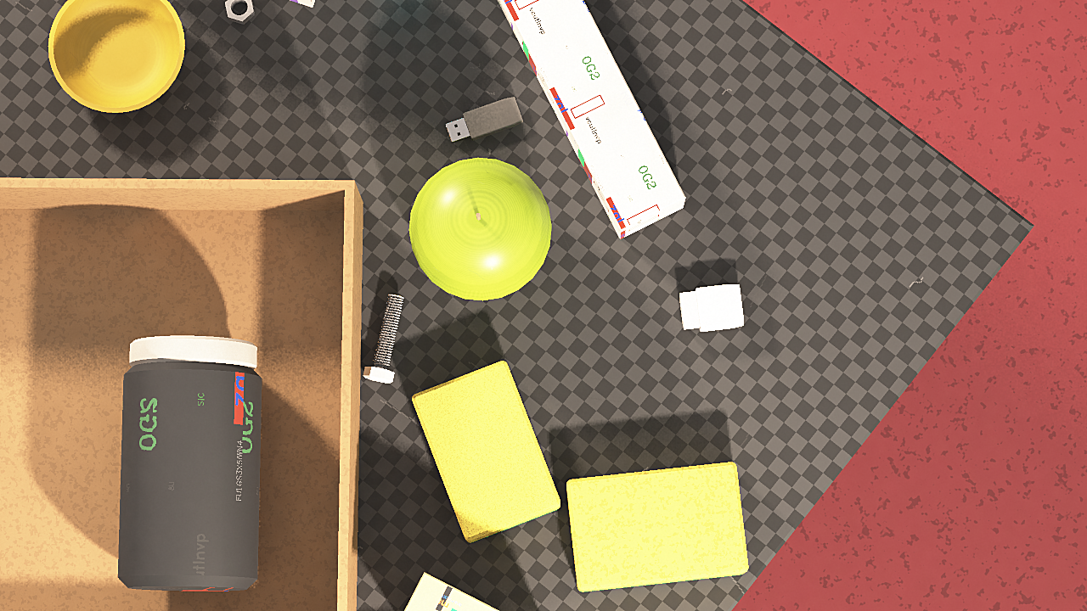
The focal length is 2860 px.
Input: How far does the spot at pixel (165, 477) lie from the point of view of this shot? (in meters) Leave out the unit.
Output: 1.62
Input: Not the pixel distance, the real one: how far is the bolt at (385, 342) from the sponge at (487, 451)? (in meters) Leave out the unit.
Output: 0.09
Input: Based on this photo, what's the distance between the plug at (712, 308) and the nut at (239, 18)? (in meters) Leave out the unit.
Output: 0.34
Input: Depth reading at the nut at (239, 18)? (in meters) Leave out the unit.
Output: 1.74
Input: The plug at (712, 308) — depth? (in meters) Leave out the unit.
Output: 1.70
